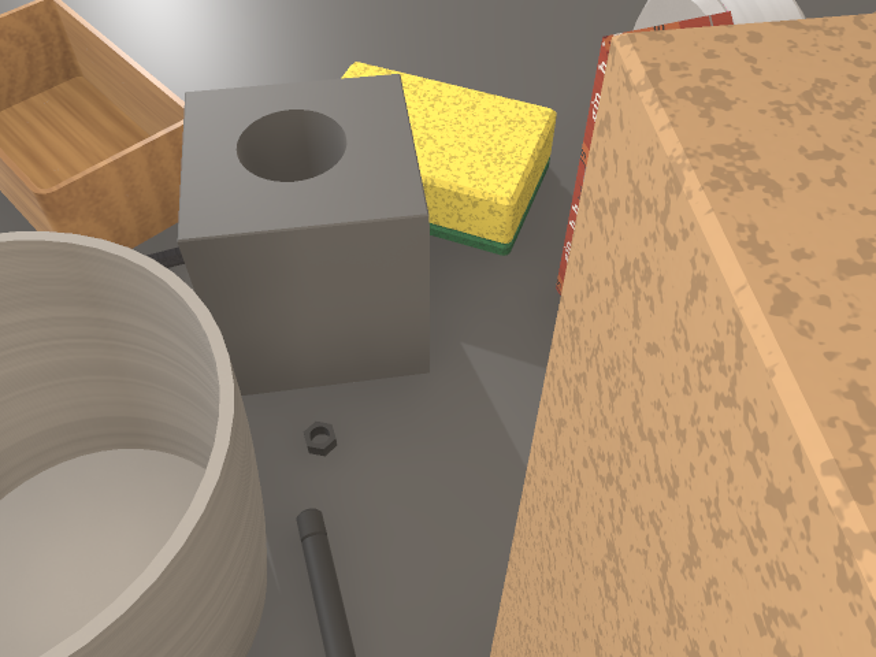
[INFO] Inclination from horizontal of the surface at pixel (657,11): 90°
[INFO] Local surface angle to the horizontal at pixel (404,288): 90°
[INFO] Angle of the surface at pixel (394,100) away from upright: 90°
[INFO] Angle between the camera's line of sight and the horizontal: 53°
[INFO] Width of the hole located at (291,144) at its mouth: 3.3 cm
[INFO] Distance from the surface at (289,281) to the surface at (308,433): 5.6 cm
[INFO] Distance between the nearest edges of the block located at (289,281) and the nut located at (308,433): 1.7 cm
